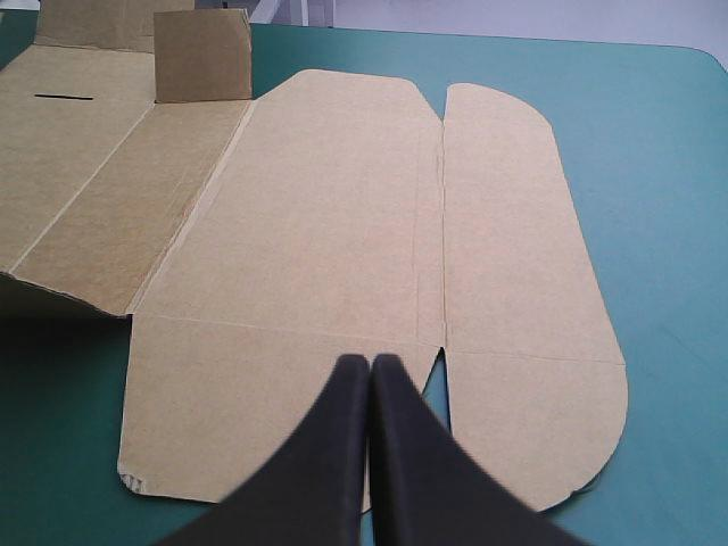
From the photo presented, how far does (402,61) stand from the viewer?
638 millimetres

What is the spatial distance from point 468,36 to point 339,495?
0.703 m

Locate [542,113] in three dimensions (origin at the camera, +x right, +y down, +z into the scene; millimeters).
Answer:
(174, -129, 549)

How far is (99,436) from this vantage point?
11.20 inches

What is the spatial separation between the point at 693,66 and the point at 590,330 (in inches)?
17.86

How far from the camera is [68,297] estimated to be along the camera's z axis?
0.306 metres

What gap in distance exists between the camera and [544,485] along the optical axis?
267mm

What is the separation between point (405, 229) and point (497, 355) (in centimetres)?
12.6

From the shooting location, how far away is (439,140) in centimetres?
51.0

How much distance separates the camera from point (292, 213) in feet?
1.398

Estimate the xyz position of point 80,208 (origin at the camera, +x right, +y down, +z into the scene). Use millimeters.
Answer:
(-210, -28, 422)

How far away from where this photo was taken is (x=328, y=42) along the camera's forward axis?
67.8 centimetres

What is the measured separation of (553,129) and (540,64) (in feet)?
0.485

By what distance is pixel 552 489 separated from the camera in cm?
26.6

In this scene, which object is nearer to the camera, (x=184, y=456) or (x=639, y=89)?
(x=184, y=456)

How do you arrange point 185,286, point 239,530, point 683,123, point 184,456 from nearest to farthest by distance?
point 239,530
point 184,456
point 185,286
point 683,123

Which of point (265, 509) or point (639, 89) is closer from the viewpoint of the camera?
point (265, 509)
